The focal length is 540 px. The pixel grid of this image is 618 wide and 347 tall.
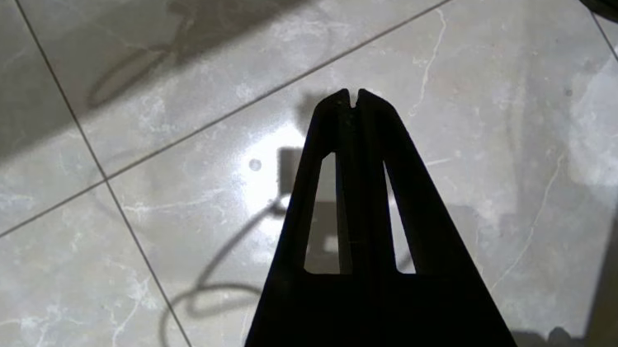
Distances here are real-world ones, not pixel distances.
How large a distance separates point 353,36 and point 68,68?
1.127ft

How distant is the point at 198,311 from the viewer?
0.639 meters

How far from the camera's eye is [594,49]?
635 millimetres

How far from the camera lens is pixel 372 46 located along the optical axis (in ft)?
2.087

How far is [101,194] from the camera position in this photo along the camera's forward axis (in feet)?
2.091

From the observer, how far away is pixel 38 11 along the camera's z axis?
634mm

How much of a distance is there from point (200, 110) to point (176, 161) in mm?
67

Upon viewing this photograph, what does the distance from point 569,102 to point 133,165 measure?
52.4 centimetres

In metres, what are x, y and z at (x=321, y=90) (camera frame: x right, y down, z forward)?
(0.014, -0.090, 0.574)

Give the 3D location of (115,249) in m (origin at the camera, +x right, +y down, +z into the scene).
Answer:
(-0.226, 0.088, 0.639)

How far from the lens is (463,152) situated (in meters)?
0.637

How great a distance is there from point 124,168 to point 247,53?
0.657 ft

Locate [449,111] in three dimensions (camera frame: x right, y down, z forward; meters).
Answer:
(0.167, -0.074, 0.637)

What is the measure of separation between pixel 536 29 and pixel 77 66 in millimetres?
553

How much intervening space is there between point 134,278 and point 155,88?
0.737 ft

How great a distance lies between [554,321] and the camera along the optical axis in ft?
2.095

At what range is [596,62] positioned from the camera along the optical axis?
63.5 cm

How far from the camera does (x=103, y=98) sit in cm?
63.6
